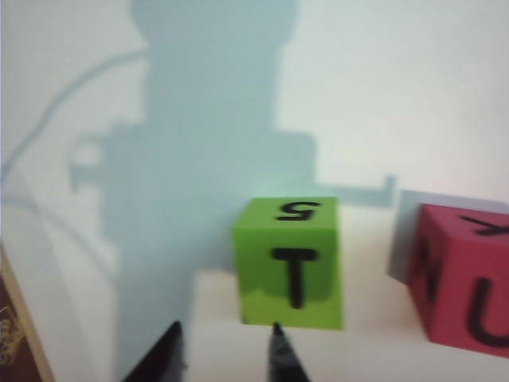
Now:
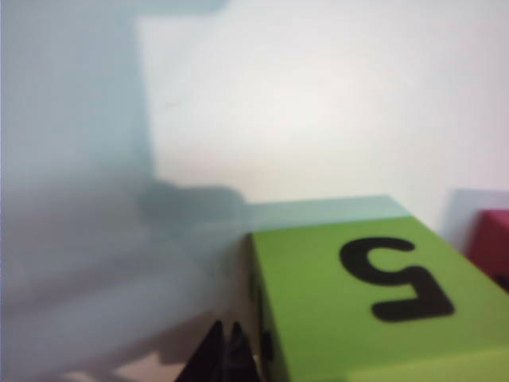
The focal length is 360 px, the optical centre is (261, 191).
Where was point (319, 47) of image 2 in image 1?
[324, 113]
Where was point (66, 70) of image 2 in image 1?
[216, 120]
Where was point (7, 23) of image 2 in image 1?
[196, 101]
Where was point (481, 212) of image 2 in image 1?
[422, 204]
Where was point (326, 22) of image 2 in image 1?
[327, 102]
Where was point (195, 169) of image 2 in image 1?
[264, 167]
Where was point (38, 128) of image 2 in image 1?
[201, 144]
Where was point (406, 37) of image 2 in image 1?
[367, 109]
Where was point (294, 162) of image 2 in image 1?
[312, 167]
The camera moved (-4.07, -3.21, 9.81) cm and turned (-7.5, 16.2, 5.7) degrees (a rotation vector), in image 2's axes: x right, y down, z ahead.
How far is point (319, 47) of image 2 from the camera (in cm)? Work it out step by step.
In image 1: (324, 113)
Lens distortion: small
With the camera's turn undone = (324, 113) rotated by (7.5, -16.2, -5.7) degrees = (211, 61)
Disparity in x = 211 - 319 = -108 px
Pixels from centre = 211 - 261 = -50 px
Depth = (focal length * move right - pixels from centre * move ahead) / disparity = (360 * (-4.07) - (-50) * 9.81) / (-108) = (-1465.2 - (-490.5)) / (-108) = -974.7 / (-108) = 9.0 cm
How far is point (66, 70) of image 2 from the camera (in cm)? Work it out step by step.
In image 1: (216, 120)
Lens distortion: small
With the camera's turn undone = (216, 120) rotated by (7.5, -16.2, -5.7) degrees = (91, 72)
Disparity in x = 91 - 66 = 25 px
Pixels from centre = 91 - 261 = -170 px
Depth = (focal length * move right - pixels from centre * move ahead) / disparity = (360 * (-4.07) - (-170) * 9.81) / 25 = (-1465.2 - (-1667.7)) / 25 = 202.5 / 25 = 8.1 cm
